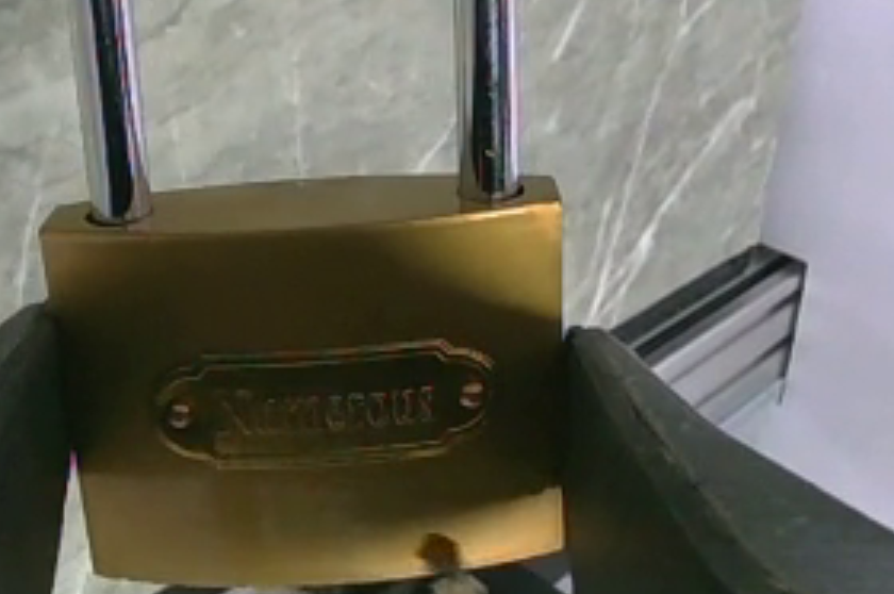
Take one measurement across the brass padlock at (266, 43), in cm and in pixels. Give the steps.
Actual size ~ 4.6 cm
Edge pixels: (76, 49), (516, 37)
Size in pixels = sqrt((516 - 76)**2 + (49 - 37)**2) = 440 px
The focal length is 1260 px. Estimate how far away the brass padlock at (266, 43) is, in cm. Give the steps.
Distance from the camera = focal length * actual size / size in pixels = 1260 * 4.6 / 440 = 13.2 cm
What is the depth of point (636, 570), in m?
0.10
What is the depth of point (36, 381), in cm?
12.3
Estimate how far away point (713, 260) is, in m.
0.61
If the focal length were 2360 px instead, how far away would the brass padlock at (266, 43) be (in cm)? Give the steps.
Distance from the camera = focal length * actual size / size in pixels = 2360 * 4.6 / 440 = 24.7 cm
